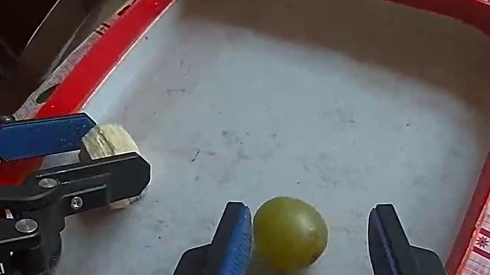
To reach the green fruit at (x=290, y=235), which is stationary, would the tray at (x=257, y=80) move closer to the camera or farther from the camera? closer
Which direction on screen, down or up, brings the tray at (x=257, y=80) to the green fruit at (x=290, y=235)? down
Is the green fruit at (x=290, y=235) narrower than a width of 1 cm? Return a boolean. false
